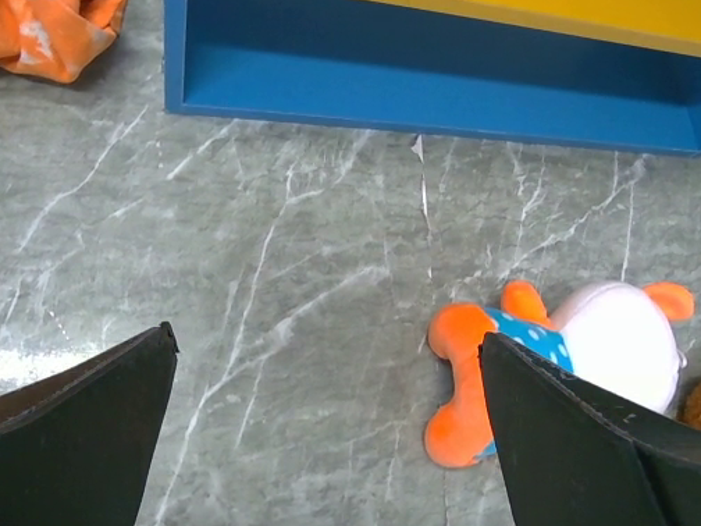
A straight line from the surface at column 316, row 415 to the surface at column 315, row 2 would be 32 cm long.
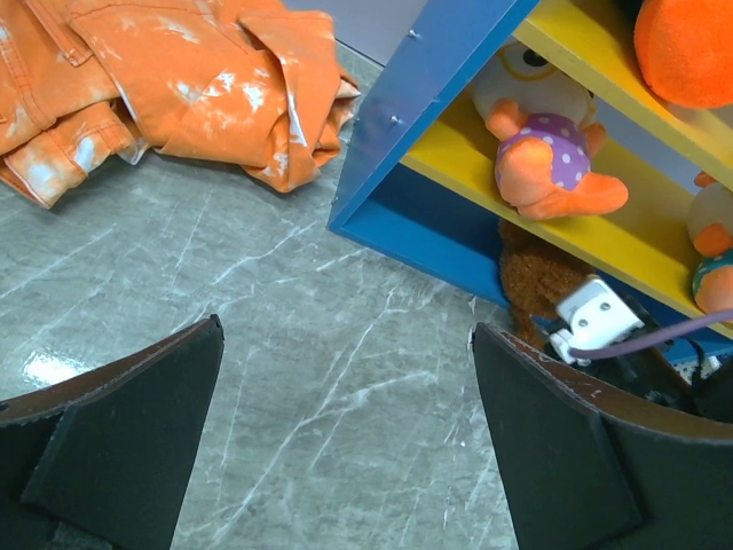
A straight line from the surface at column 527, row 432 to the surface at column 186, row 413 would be 9 cm long.
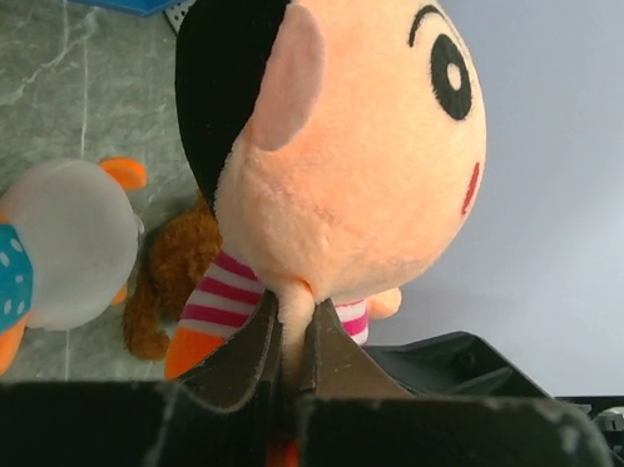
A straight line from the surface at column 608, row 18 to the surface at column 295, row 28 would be 70 cm long.
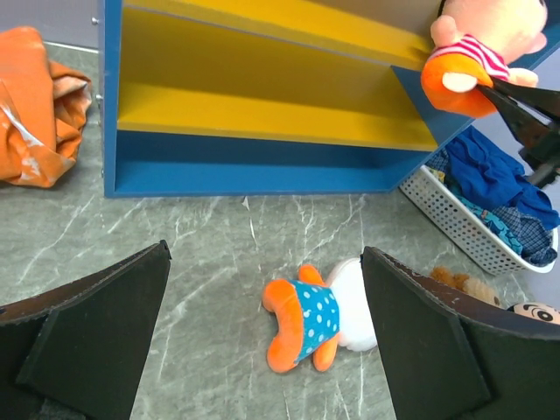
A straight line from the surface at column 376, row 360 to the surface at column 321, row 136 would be 32 cm long.
